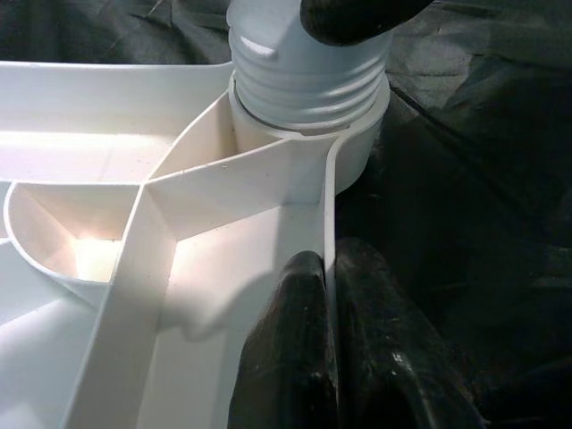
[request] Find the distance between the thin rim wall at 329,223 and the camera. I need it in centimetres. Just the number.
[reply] 10
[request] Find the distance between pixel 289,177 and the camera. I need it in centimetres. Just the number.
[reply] 14
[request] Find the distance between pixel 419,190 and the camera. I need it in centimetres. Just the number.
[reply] 15
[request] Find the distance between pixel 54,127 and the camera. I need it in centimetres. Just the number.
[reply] 19
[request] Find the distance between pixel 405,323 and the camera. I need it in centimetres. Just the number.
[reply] 6
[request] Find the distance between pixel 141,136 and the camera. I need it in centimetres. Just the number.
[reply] 19
